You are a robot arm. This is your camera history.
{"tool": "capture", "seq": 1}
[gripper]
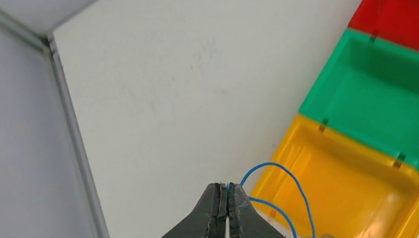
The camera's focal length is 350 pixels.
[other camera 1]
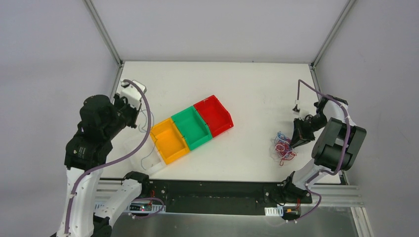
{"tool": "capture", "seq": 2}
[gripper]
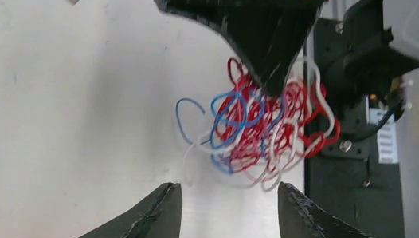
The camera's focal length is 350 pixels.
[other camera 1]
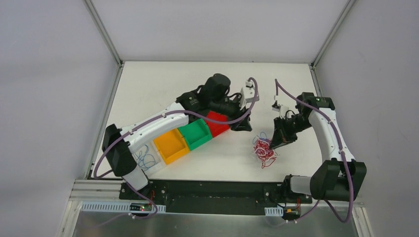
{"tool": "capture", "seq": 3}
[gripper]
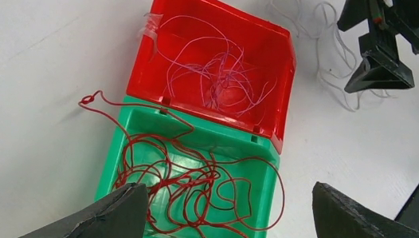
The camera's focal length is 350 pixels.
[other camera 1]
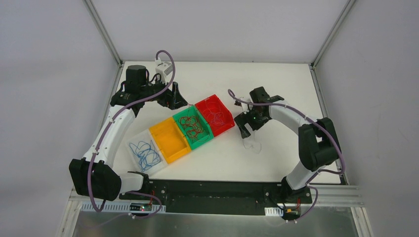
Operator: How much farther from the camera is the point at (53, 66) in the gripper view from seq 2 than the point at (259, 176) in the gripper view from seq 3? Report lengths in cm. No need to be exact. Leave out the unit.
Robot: 5
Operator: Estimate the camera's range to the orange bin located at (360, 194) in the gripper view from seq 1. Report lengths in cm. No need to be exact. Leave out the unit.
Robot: 42
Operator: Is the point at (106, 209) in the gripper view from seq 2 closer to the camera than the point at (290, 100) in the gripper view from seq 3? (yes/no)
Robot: yes
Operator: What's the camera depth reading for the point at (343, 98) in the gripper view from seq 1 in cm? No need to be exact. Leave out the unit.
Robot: 46
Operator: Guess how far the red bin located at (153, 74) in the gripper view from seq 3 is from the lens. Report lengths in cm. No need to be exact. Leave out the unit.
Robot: 34
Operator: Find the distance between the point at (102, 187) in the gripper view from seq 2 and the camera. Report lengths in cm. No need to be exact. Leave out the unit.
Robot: 38
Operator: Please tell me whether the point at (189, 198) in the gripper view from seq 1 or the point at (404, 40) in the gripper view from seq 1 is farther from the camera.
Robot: point at (189, 198) in the gripper view from seq 1
